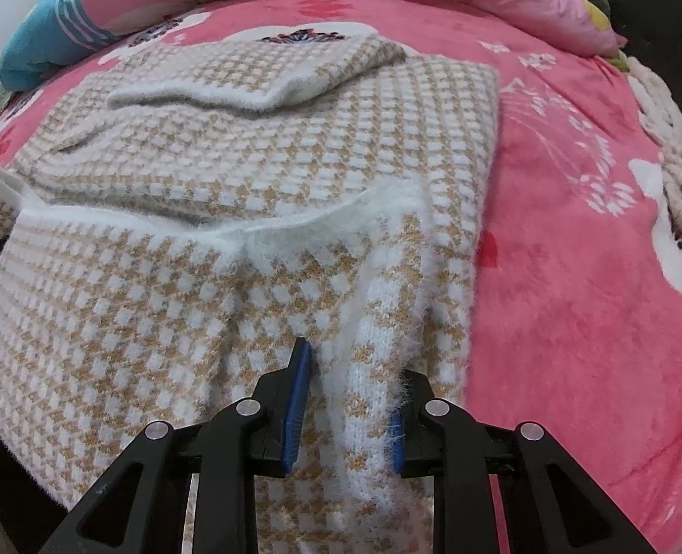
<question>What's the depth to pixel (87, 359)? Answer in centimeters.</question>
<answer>9.9</answer>
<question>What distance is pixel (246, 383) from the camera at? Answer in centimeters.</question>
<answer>11.3</answer>
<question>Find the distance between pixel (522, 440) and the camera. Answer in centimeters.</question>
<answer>6.1</answer>
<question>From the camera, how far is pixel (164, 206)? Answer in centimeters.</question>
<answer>13.2</answer>
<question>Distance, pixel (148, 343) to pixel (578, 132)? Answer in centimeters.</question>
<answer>36.4</answer>
